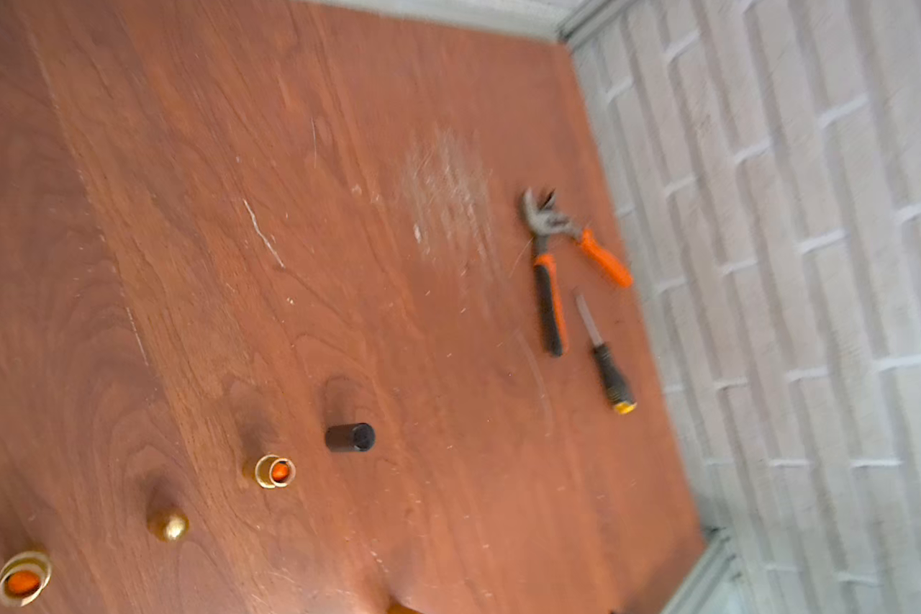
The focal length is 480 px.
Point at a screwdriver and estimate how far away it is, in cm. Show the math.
Pixel: (613, 381)
Edges: (577, 292), (626, 413)
Size in pixels = √((626 - 577)² + (413 - 292)²) = 131 px
Real size ≈ 15.6 cm
Depth = focal length · real size / size in pixels = 480 · 15.6 / 131 = 57.2 cm
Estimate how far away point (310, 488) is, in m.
0.369
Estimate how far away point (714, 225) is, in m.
0.641
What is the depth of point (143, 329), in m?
0.316
